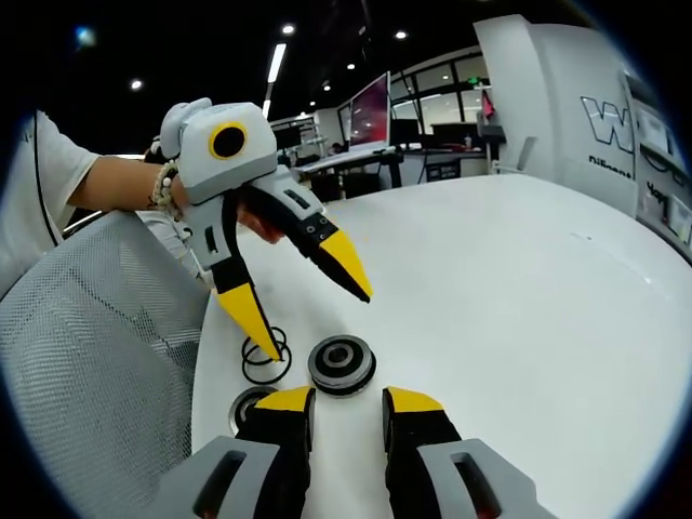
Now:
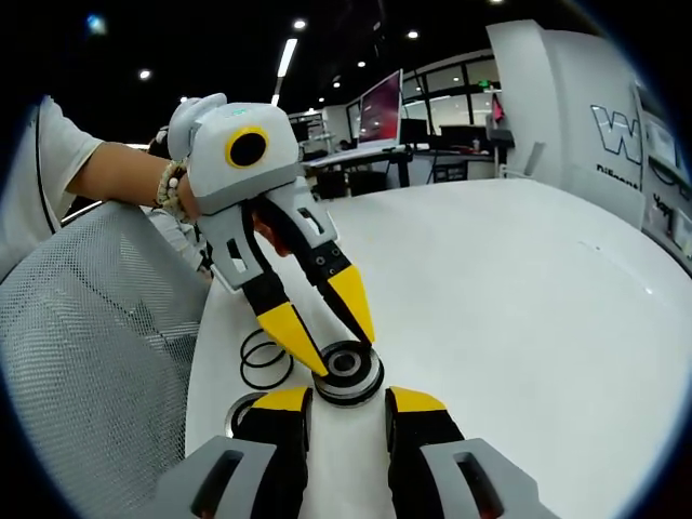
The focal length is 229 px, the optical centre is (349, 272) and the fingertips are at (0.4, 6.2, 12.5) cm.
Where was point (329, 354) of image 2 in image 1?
[324, 347]
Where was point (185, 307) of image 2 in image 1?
[186, 313]
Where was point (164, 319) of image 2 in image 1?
[166, 324]
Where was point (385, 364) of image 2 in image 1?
[377, 356]
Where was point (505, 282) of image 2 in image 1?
[495, 275]
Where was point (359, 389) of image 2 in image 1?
[352, 379]
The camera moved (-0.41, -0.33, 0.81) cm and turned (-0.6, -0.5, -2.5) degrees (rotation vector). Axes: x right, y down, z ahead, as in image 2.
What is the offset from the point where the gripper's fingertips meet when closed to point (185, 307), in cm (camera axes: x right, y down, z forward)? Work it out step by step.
In image 1: (186, 313)
Lens distortion: too large to triangulate
Depth by eye ≈ 22.1 cm
Right of the camera ≈ -19.6 cm
Down from the camera ≈ 4.2 cm
From the fingertips = (right, down, depth) - fingertips = (-19.6, 4.2, 22.1) - (0.4, 6.2, 12.5) = (-20.0, -2.0, 9.6) cm
Would the fingertips close on that exact spot? no
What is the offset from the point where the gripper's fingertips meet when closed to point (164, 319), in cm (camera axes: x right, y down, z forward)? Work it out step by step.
In image 1: (166, 324)
Lens distortion: too large to triangulate
Depth by eye ≈ 18.3 cm
Right of the camera ≈ -19.8 cm
Down from the camera ≈ 5.0 cm
From the fingertips = (right, down, depth) - fingertips = (-19.8, 5.0, 18.3) - (0.4, 6.2, 12.5) = (-20.2, -1.2, 5.8) cm
Would the fingertips close on that exact spot? no
